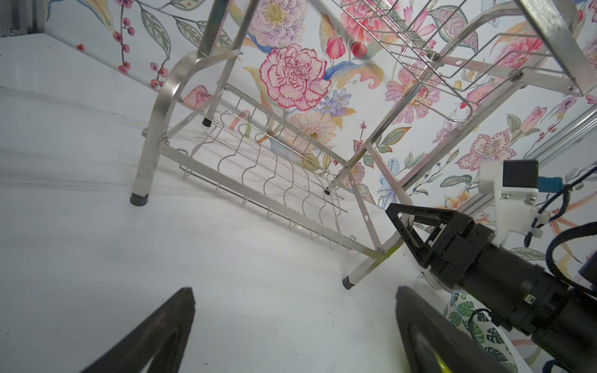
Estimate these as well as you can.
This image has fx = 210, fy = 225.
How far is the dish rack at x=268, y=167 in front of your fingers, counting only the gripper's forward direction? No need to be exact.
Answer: 346 millimeters.
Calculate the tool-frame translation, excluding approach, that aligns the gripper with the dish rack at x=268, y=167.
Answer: Left: 52 millimeters; down: 85 millimeters.
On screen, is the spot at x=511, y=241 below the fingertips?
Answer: No.
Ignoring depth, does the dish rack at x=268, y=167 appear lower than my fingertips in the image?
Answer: No.
